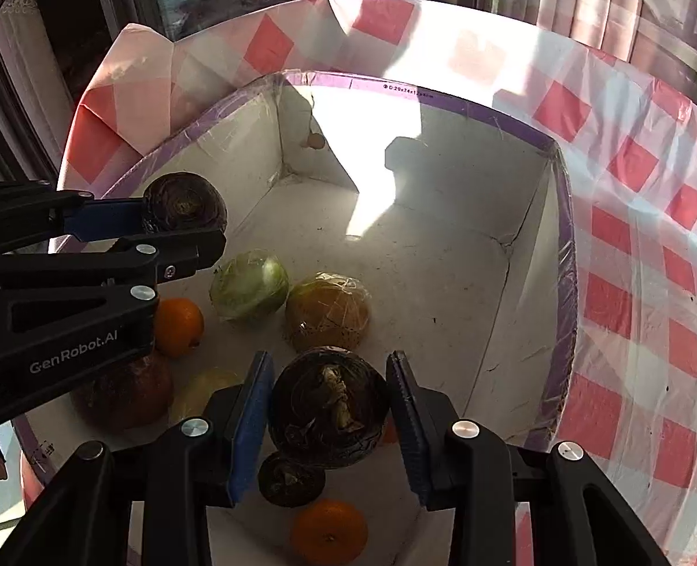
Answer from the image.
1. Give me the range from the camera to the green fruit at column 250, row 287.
approx. 24.2cm
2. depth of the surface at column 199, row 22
approx. 133.5cm
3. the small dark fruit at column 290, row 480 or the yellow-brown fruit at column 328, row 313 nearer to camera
the small dark fruit
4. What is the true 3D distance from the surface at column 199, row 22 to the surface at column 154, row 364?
approx. 188.6cm
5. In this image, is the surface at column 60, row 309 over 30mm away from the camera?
yes
